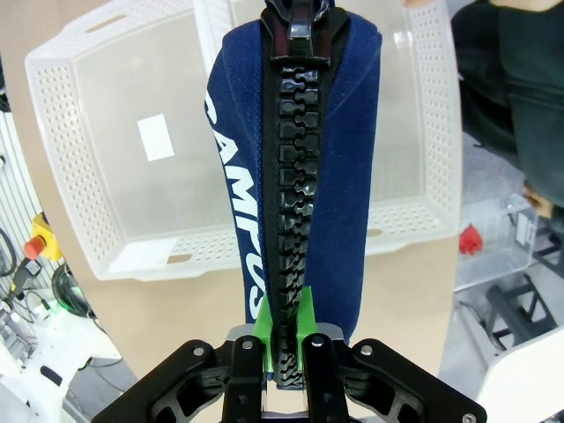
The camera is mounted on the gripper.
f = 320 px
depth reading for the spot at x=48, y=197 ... 39 cm.
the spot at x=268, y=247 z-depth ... 11 cm.
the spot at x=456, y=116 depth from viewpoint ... 26 cm.
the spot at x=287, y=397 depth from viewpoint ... 56 cm.
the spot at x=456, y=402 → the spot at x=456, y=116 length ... 26 cm.
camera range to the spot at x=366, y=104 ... 11 cm.
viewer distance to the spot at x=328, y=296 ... 15 cm.
